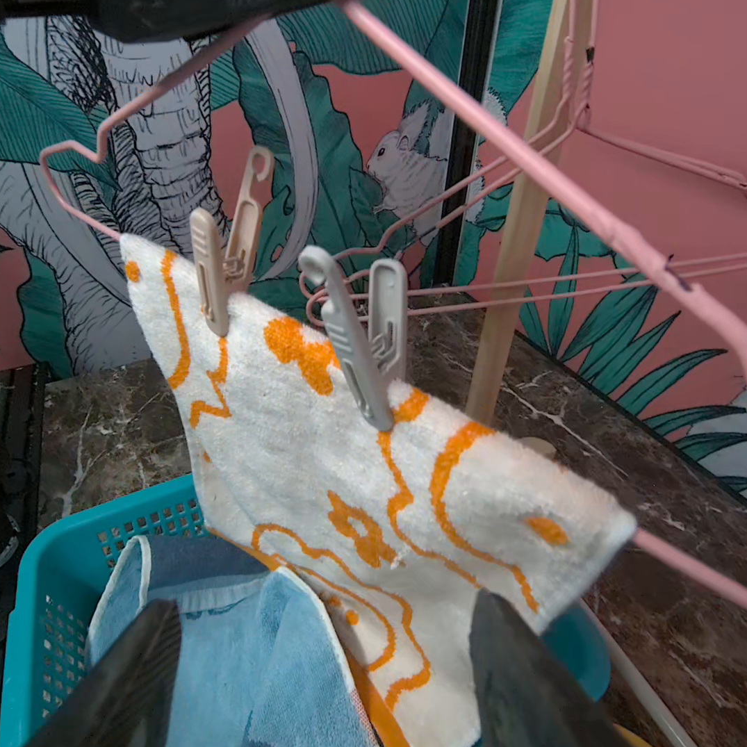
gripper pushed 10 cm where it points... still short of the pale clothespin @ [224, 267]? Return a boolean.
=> true
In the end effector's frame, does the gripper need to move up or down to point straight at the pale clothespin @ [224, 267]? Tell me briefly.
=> Move the gripper up.
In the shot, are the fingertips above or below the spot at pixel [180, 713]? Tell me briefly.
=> The fingertips appear above the spot at pixel [180, 713] in the shot.
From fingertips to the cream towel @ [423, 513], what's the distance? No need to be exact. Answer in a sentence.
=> The distance from the fingertips to the cream towel @ [423, 513] is 10 cm.
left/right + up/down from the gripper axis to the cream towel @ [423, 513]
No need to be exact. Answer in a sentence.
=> It's 4 cm right and 5 cm down in the gripper's frame.
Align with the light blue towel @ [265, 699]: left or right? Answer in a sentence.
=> Aligning the TCP with the light blue towel @ [265, 699] requires a shift to the left.
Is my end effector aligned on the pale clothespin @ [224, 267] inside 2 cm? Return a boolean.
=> false
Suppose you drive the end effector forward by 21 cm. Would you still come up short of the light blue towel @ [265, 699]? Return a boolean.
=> false
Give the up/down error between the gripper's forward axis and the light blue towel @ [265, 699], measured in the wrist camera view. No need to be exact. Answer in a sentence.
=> Aligning the fingers with the light blue towel @ [265, 699], as seen in the wrist camera, takes a vertical move of 22 cm down.
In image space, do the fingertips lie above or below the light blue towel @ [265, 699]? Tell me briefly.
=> The fingertips appear above the light blue towel @ [265, 699] in the picture.
